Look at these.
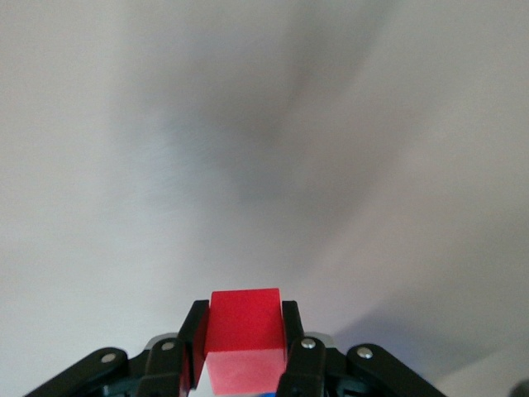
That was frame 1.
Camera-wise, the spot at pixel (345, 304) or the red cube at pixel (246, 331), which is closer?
The red cube at pixel (246, 331)
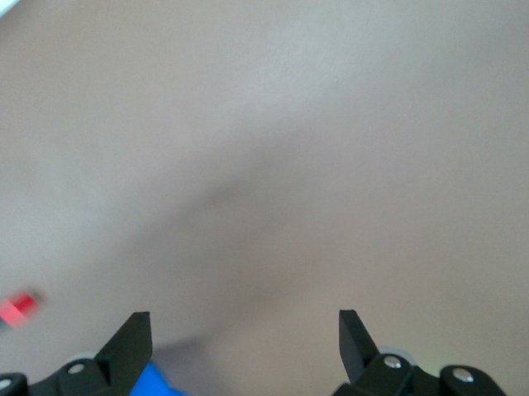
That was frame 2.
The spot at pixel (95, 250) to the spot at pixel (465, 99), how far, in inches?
Roughly 26.6 inches
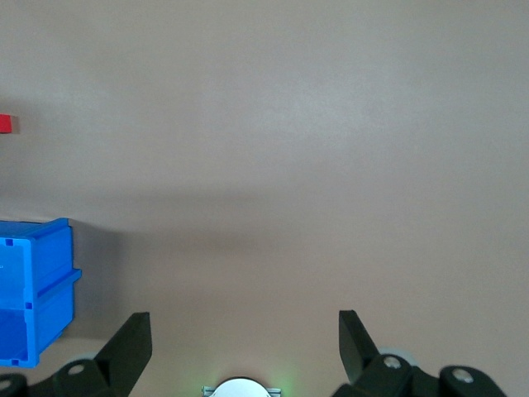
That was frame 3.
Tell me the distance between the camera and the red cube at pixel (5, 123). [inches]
Roughly 25.6 inches
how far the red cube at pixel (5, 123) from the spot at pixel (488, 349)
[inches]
Roughly 45.9 inches
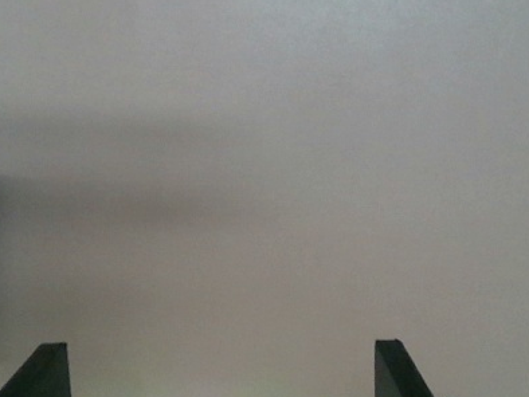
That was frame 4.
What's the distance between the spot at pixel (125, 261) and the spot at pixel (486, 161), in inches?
Roughly 19.3 inches
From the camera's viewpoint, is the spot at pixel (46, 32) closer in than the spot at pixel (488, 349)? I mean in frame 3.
Yep
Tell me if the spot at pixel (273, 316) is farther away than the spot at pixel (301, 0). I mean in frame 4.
Yep
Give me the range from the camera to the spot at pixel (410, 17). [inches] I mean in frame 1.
Roughly 8.6 inches
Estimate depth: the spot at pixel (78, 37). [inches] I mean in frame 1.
Roughly 8.6 inches
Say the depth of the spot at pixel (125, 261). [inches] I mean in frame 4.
Roughly 27.3 inches
